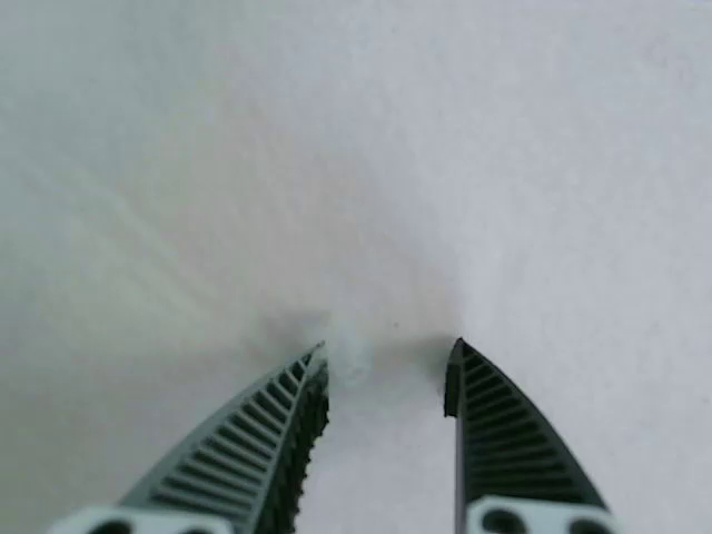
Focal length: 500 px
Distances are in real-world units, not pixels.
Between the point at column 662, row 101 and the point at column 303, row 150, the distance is 0.100 meters.
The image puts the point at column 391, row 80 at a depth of 0.139 meters.
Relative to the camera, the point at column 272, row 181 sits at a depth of 0.142 meters.
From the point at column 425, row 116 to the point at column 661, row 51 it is 0.066 meters.
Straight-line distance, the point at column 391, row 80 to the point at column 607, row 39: 0.060 meters.
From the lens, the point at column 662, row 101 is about 0.139 meters away.
